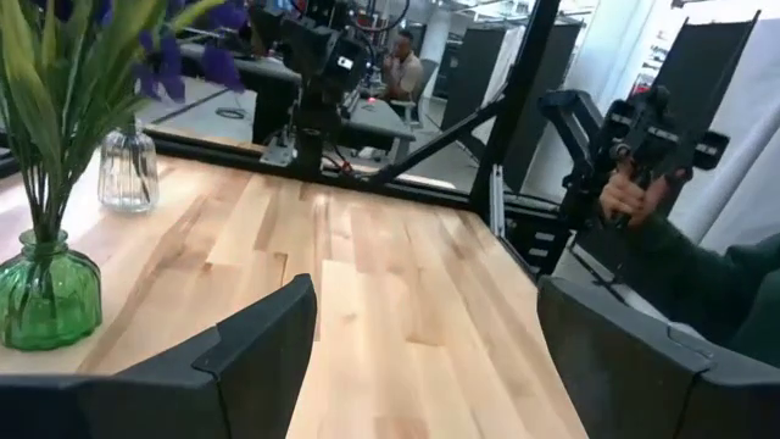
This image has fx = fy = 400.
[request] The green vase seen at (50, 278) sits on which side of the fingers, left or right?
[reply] Left
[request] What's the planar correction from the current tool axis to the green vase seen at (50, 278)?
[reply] Left: 265 mm and down: 82 mm
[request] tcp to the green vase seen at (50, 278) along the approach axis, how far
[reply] Around 161 mm
